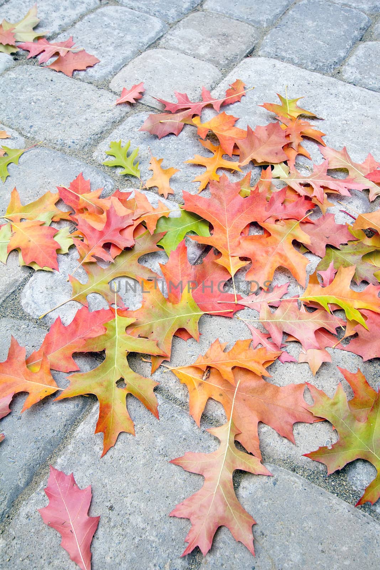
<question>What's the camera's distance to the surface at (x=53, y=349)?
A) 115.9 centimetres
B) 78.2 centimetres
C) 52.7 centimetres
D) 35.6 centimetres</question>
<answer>C</answer>
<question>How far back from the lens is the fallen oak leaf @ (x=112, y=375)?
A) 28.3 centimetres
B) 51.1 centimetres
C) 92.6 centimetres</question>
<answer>B</answer>
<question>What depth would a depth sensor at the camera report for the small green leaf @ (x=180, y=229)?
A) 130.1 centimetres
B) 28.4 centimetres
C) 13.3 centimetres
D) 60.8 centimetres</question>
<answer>D</answer>
